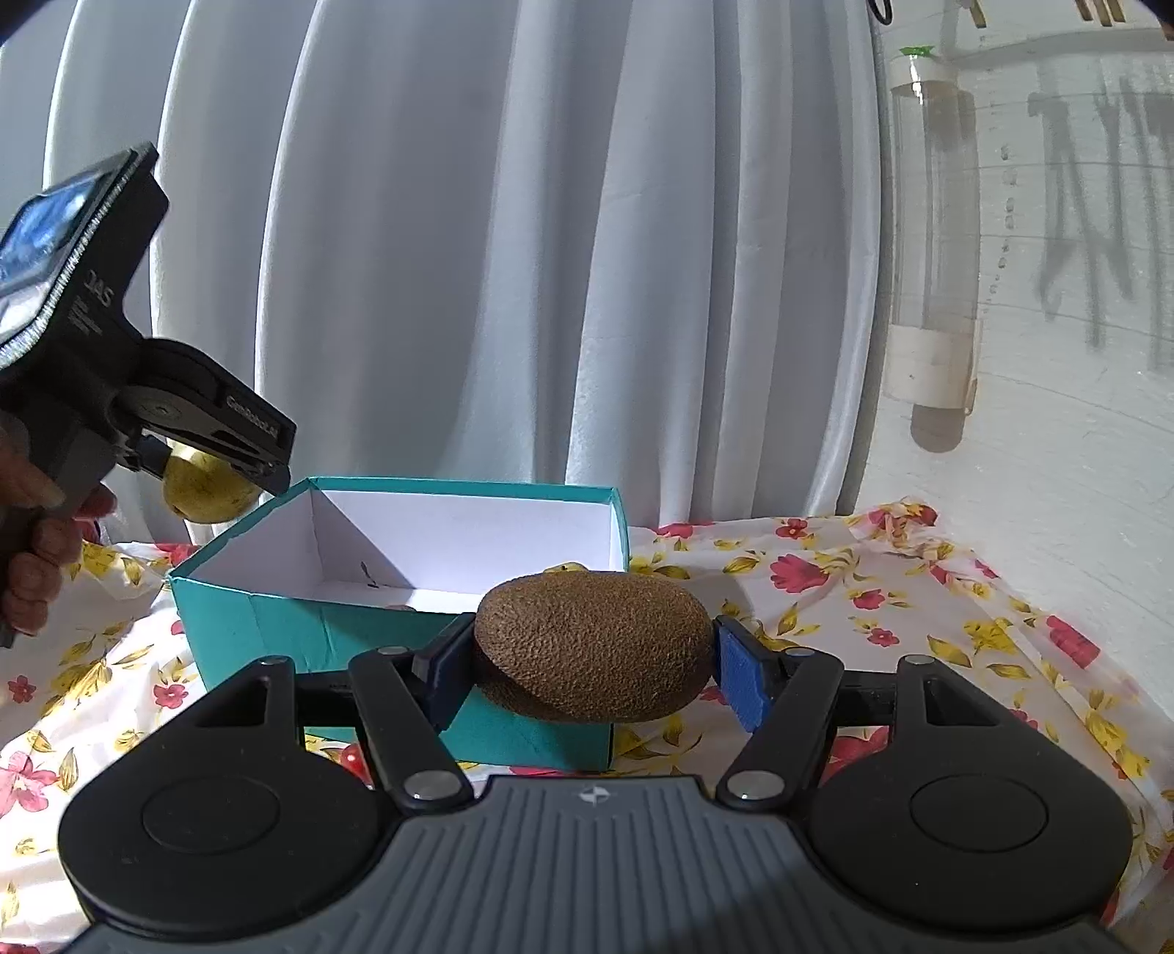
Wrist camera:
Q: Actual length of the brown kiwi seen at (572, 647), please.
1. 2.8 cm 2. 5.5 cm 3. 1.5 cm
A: 2. 5.5 cm
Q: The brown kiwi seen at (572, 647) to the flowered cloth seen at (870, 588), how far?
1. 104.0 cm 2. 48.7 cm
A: 2. 48.7 cm
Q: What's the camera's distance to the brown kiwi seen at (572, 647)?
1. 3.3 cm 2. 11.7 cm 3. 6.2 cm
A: 2. 11.7 cm
